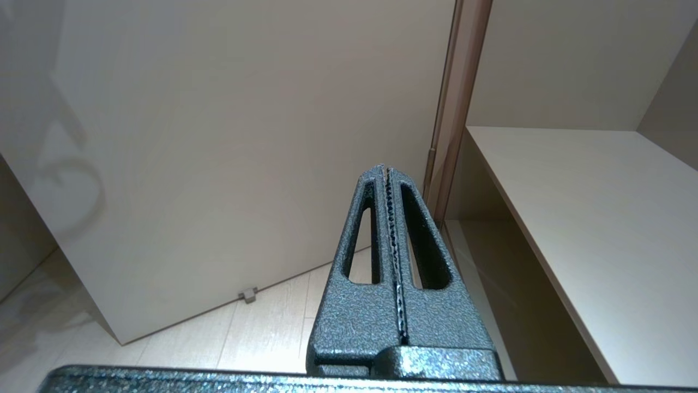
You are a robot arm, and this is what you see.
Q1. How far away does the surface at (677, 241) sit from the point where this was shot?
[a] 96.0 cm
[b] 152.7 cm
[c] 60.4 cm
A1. c

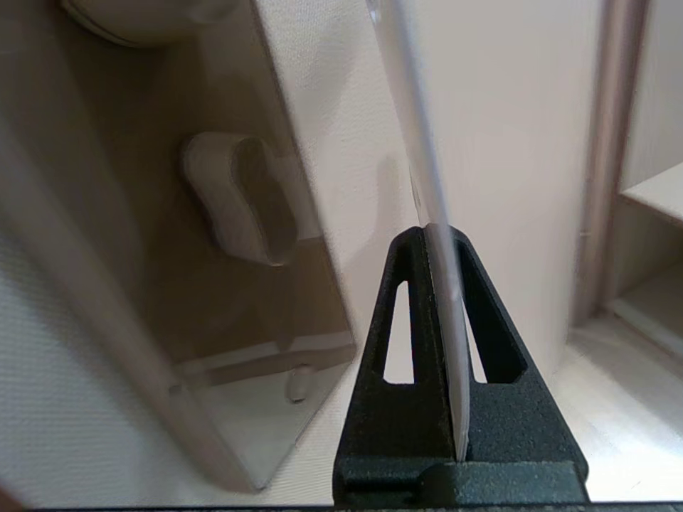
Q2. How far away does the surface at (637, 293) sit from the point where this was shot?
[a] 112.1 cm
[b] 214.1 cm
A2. a

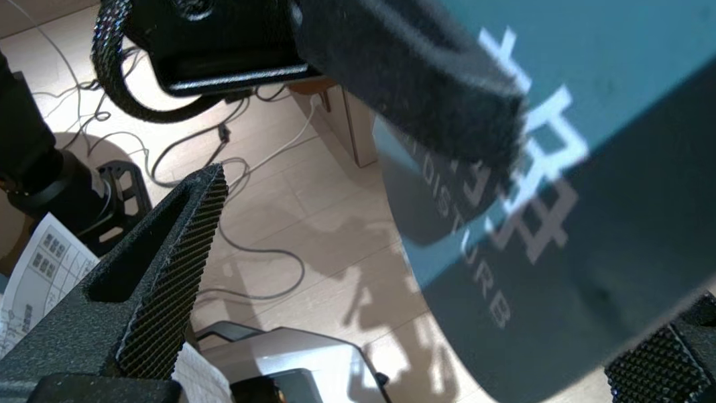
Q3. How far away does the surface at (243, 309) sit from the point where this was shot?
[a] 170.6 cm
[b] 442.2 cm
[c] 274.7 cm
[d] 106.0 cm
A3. d

